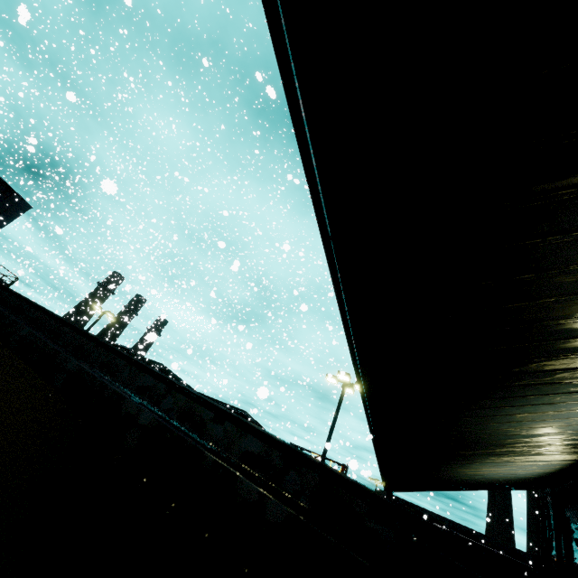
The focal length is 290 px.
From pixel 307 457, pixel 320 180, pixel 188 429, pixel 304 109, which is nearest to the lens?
pixel 307 457

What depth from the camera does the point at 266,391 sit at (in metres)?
3.46

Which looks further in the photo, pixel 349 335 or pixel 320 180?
pixel 349 335

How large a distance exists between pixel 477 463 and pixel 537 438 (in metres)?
2.66

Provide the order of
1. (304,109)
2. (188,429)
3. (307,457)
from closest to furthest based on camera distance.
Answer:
(307,457), (188,429), (304,109)

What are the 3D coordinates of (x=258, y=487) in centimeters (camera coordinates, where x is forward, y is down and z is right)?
(68, 47, -7)

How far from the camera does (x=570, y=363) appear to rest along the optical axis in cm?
421

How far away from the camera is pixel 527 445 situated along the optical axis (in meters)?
7.31

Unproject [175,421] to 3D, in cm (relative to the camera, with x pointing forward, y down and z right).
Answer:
(91, 41, -36)

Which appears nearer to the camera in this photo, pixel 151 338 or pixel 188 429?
pixel 188 429

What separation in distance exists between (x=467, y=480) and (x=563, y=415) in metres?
6.83

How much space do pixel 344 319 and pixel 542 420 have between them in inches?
220

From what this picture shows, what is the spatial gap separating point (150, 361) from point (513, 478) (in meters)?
71.1

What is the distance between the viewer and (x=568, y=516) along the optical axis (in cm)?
1030

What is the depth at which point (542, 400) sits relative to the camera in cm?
521

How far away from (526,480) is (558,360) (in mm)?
9855

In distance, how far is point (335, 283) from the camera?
3.16 m

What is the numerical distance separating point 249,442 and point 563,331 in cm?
454

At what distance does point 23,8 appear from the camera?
3053 millimetres

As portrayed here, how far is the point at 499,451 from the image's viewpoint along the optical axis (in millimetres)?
7730

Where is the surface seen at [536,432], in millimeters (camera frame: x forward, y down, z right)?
(6516, 3227, 5589)

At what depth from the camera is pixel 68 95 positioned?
5.07 meters

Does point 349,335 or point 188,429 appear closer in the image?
point 188,429
